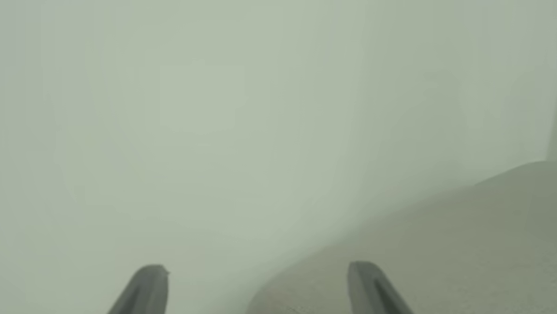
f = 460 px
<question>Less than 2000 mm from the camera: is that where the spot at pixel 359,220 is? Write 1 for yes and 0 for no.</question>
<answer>1</answer>
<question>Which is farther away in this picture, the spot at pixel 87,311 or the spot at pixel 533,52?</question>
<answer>The spot at pixel 533,52.</answer>
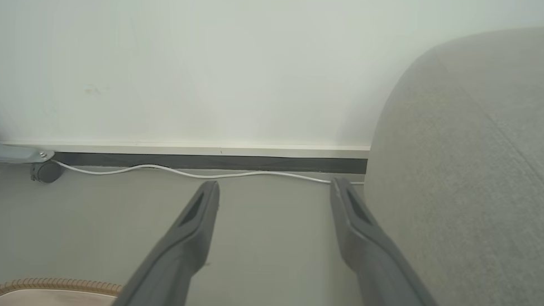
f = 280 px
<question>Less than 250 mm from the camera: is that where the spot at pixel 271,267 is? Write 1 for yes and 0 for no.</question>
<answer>0</answer>
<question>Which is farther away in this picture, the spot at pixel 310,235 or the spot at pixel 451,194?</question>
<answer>The spot at pixel 310,235.</answer>
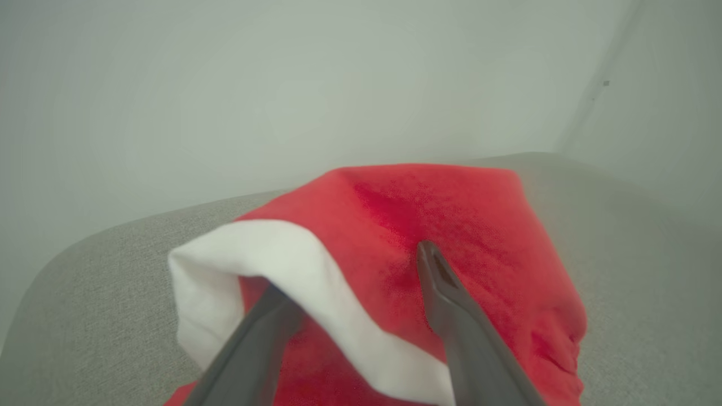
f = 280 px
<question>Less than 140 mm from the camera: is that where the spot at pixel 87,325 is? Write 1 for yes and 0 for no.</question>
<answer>0</answer>
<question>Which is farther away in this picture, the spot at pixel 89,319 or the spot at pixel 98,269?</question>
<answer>The spot at pixel 98,269.</answer>
